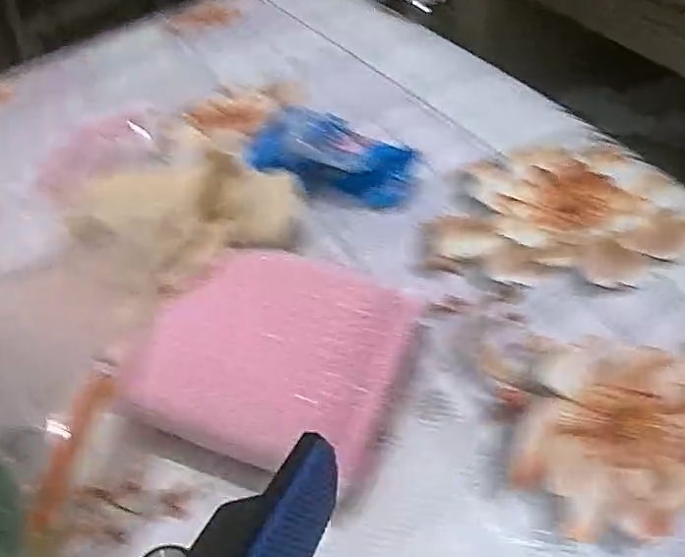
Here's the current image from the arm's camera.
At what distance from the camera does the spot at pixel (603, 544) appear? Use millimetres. approximately 162 mm
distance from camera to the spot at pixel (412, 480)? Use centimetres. approximately 19.3 cm
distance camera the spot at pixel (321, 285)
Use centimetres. approximately 23.1 cm
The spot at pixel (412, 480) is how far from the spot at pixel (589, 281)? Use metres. approximately 0.116 m
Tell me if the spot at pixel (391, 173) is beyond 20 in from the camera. nope
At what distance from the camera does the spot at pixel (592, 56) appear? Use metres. approximately 1.194 m
